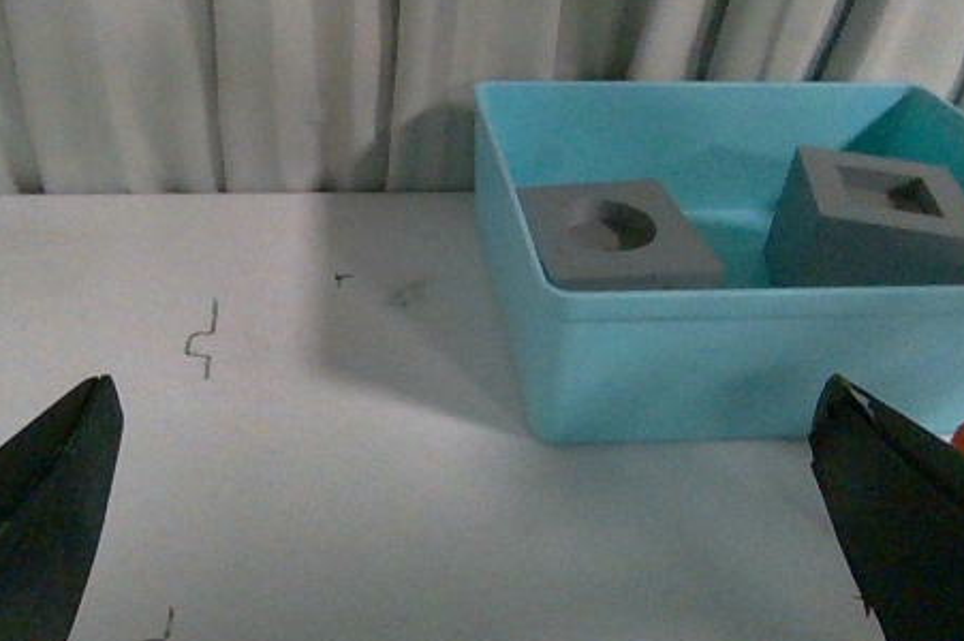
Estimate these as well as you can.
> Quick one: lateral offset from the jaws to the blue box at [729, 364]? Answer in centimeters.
Right 16.2 centimeters.
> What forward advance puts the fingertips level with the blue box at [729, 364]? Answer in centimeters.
23.4 centimeters.
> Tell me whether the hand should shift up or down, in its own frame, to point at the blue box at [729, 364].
Down.
